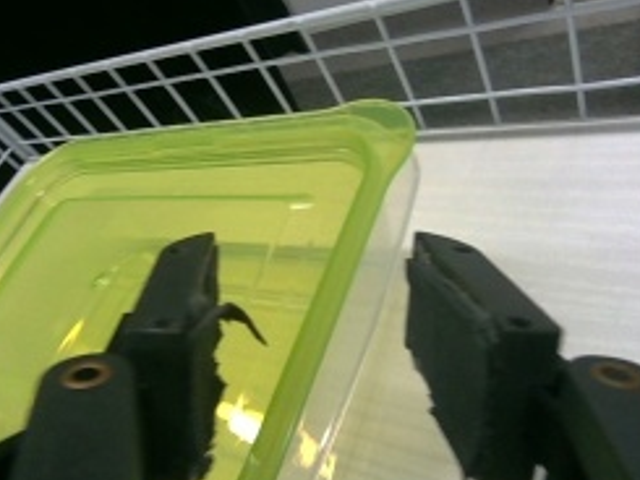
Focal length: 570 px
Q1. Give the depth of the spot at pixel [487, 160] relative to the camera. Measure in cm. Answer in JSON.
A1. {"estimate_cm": 18.1}

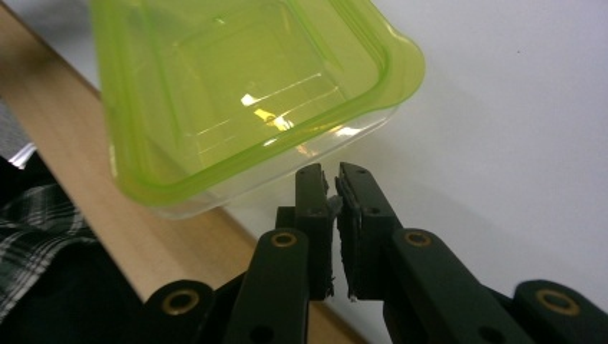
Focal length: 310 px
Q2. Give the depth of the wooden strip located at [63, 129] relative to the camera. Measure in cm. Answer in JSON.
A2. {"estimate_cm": 21.3}

